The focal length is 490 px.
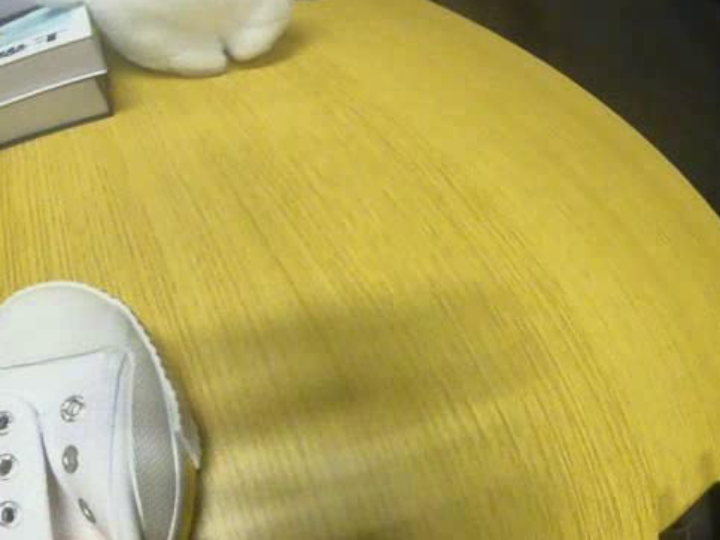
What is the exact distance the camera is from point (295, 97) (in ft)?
0.936

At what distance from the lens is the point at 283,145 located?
259 mm

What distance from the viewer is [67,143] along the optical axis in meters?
0.253

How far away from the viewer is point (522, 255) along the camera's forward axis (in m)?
0.236

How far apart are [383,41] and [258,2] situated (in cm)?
10.0

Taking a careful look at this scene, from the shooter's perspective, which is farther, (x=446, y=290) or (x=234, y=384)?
(x=446, y=290)

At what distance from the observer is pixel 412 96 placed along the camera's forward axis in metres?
0.298

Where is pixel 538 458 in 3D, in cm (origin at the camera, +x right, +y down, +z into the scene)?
(8.2, 8.0, 18.3)

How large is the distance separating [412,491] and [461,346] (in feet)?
0.229

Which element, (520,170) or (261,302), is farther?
(520,170)

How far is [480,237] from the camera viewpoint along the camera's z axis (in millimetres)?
238

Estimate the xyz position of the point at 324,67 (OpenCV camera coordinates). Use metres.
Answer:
(-0.009, -0.155, 0.309)

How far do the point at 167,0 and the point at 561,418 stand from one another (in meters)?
0.337

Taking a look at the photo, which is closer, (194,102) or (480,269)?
(480,269)

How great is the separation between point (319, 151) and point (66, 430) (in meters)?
0.201

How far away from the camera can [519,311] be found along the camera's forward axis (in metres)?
0.219

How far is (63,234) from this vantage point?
214 mm

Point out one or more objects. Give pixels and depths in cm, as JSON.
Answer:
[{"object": "white canvas shoe", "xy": [57, 431], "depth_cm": 11.6}, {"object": "wooden table", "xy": [444, 297], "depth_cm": 21.7}]
